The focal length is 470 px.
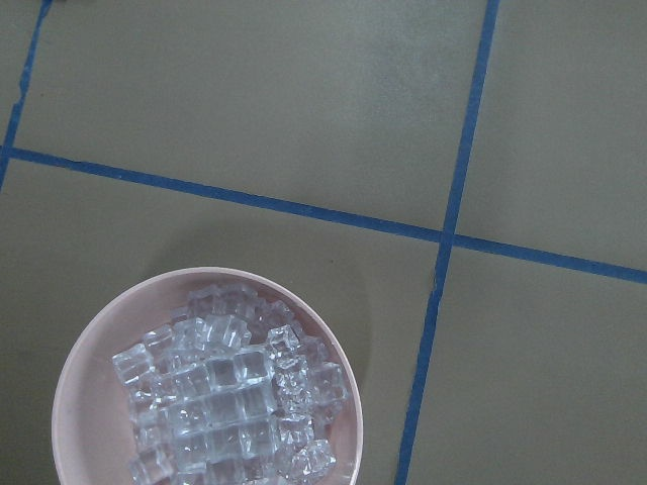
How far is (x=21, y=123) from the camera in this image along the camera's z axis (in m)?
0.429

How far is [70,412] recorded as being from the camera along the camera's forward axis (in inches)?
12.36

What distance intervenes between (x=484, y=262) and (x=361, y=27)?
0.230 metres

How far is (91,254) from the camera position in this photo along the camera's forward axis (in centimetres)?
41.2

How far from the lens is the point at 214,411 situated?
333 millimetres

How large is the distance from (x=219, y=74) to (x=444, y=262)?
0.257 m

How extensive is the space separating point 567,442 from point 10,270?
19.43 inches

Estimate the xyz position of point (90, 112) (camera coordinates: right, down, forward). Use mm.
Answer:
(-213, -117, 424)

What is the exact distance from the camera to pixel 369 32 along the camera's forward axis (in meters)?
0.410

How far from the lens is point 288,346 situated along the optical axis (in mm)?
334

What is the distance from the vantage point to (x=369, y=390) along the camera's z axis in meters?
0.383

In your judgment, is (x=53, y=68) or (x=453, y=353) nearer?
(x=453, y=353)

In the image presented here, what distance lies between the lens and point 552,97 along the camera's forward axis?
0.392 meters

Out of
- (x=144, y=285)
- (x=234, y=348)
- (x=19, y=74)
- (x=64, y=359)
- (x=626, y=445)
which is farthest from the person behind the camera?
(x=19, y=74)

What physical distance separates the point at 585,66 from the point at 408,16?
0.509 ft

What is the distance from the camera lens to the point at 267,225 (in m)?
0.402

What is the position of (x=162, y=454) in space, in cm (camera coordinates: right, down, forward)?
(-12.0, 15.8, 34.5)

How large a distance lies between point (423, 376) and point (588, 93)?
273 millimetres

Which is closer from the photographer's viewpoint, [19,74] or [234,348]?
[234,348]

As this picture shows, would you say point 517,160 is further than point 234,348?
Yes

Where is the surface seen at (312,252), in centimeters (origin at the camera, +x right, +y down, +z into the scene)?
(-1.0, 0.9, 39.7)

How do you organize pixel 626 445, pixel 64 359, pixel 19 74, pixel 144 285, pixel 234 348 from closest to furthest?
pixel 144 285, pixel 234 348, pixel 626 445, pixel 64 359, pixel 19 74

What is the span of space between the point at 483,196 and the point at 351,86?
14.8 cm
